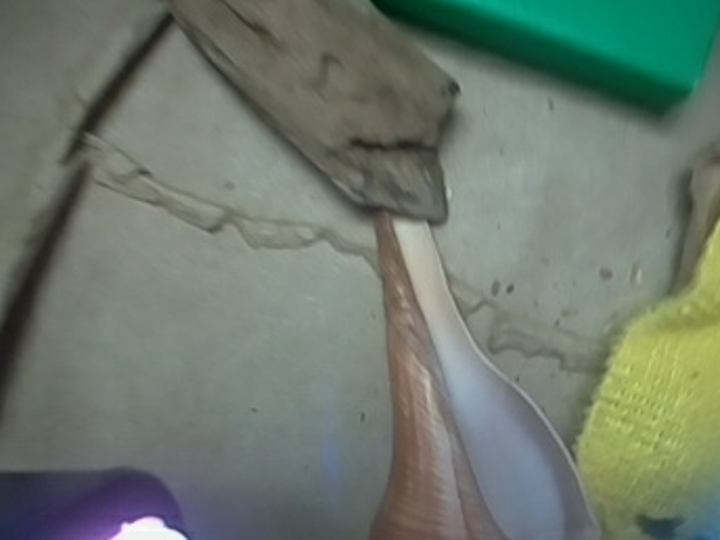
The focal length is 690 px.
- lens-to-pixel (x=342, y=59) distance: 4.1in.
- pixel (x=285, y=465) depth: 4.6in.
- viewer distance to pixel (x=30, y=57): 4.8in.
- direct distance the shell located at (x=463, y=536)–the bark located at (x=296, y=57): 2.9in.
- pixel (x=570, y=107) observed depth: 4.5in.
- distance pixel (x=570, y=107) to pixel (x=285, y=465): 3.0in.
